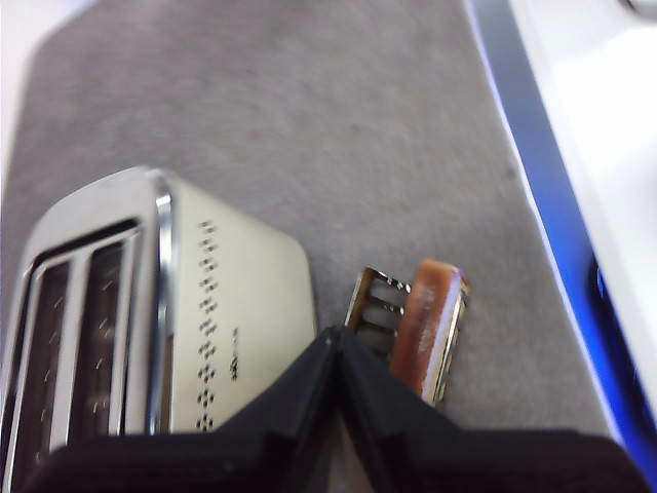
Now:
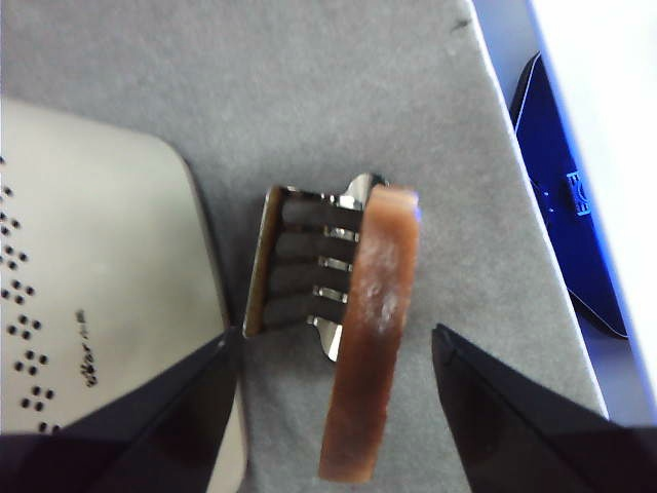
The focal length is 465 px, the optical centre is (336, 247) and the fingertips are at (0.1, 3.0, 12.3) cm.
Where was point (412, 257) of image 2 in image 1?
[446, 293]
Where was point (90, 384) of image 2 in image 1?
[233, 377]
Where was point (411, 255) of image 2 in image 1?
[445, 292]
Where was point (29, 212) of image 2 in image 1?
[223, 261]
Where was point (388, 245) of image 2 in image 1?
[431, 286]
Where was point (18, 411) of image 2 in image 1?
[196, 378]
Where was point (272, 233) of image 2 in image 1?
[362, 303]
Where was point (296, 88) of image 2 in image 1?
[390, 210]
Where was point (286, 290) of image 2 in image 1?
[368, 347]
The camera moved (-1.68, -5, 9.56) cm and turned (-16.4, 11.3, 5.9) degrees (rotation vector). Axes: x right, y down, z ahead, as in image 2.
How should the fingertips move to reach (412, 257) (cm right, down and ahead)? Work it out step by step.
Same point in image 1: (446, 293)
Lens distortion: small
Without the rotation = (446, 293) rotated by (16.4, -11.3, -5.9) degrees = (350, 152)
Disparity in y = 152 - 257 = -105 px
Pixels from centre = 152 - 247 = -95 px
Depth = (focal length * move down - pixels from centre * move ahead) / disparity = (465 * (-5) - (-95) * 9.56) / (-105) = (-2325 - (-908.2)) / (-105) = -1416.8 / (-105) = 13.5 cm
Right of the camera = (x - centre x) * depth / focal length = (412 - 336) * 13.5 / 465 = 2.2 cm
Down from the camera = (y - centre y) * depth / focal length = (257 - 247) * 13.5 / 465 = 0.3 cm
From the fingertips = (right, down, depth) - fingertips = (2.2, 0.3, 13.5) - (0.1, 3.0, 12.3) = (2.1, -2.7, 1.2) cm
Between the fingers? no
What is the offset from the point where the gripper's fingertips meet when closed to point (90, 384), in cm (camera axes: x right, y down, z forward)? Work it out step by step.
Same point in image 1: (233, 377)
Lens distortion: small
Without the rotation = (233, 377) rotated by (16.4, -11.3, -5.9) degrees = (145, 259)
Disparity in y = 259 - 384 = -125 px
Pixels from centre = 259 - 247 = 12 px
Depth = (focal length * move down - pixels from centre * move ahead) / disparity = (465 * (-5) - 12 * 9.56) / (-125) = (-2325 - 114.72) / (-125) = -2439.72 / (-125) = 19.5 cm
Right of the camera = (x - centre x) * depth / focal length = (90 - 336) * 19.5 / 465 = -10.3 cm
Down from the camera = (y - centre y) * depth / focal length = (384 - 247) * 19.5 / 465 = 5.7 cm
From the fingertips = (right, down, depth) - fingertips = (-10.3, 5.7, 19.5) - (0.1, 3.0, 12.3) = (-10.4, 2.7, 7.2) cm
Between the fingers? no
